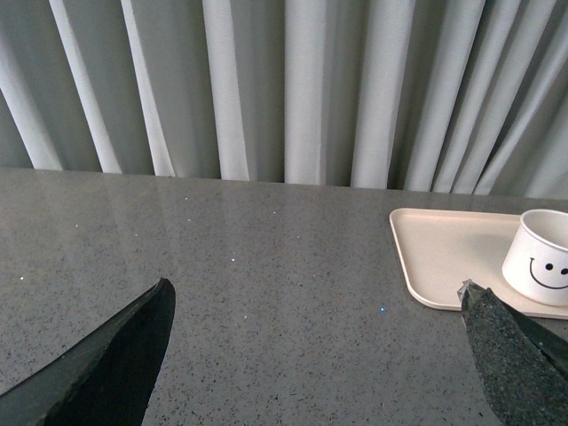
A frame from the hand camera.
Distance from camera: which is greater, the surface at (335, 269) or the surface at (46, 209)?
The surface at (46, 209) is more distant.
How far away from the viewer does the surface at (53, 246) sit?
Somewhere near 20.3 inches.
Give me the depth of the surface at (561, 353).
It's about 2.8 inches away.
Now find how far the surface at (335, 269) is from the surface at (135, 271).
That's roughly 10.5 inches.
